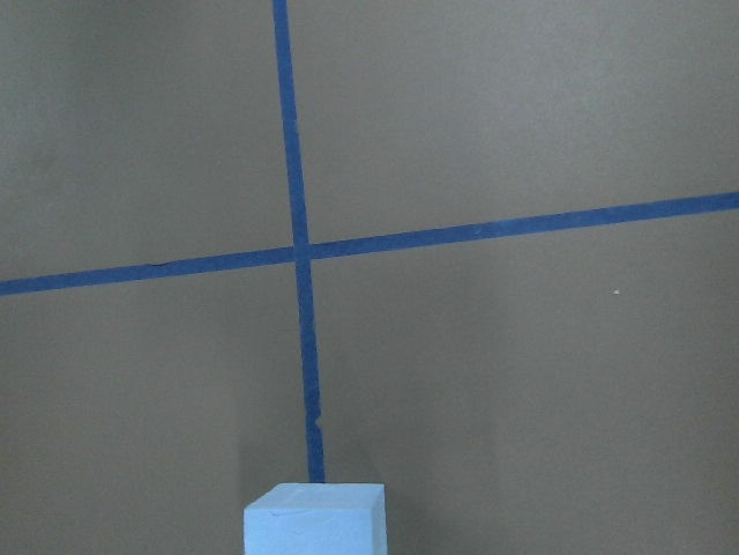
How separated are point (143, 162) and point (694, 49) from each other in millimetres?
350

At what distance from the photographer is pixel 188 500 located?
0.315 metres

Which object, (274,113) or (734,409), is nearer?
(734,409)

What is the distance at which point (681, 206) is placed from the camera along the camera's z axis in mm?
301

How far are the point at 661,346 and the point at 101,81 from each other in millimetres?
396

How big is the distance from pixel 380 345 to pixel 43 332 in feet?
0.729

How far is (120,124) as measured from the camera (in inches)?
14.27

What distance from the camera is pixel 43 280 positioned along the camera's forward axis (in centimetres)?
35.3

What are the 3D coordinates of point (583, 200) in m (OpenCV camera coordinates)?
(0.124, -0.043, 0.309)

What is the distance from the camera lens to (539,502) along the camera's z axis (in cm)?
28.5

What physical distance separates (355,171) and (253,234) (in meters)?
0.075

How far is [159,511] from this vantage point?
0.316 metres

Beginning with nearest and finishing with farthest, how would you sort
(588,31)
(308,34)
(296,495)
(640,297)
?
(296,495) → (640,297) → (588,31) → (308,34)

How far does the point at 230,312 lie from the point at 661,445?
25.5 centimetres

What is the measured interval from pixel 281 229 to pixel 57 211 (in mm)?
159

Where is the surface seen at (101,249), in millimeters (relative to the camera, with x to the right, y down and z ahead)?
(-177, -17, 350)

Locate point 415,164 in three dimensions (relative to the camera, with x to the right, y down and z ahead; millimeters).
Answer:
(28, -68, 327)

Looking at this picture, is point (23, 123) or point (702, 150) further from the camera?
point (23, 123)

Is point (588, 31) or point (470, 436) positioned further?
point (588, 31)

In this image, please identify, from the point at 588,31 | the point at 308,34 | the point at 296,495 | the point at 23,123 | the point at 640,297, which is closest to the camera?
the point at 296,495

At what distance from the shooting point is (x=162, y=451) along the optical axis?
0.322 m

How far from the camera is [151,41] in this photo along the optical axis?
0.369 metres

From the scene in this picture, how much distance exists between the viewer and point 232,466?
31.4cm
